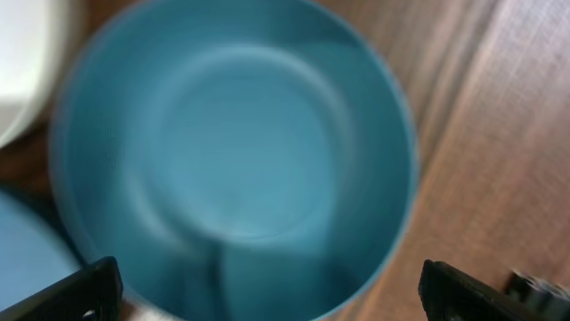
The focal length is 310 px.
Along the camera's viewing axis, the point at (264, 29) is 19.0 cm out.
The point at (430, 69) sits 19.7 cm from the camera.
Comparing the point at (458, 34) with the point at (14, 308), the object at greater depth is the point at (458, 34).
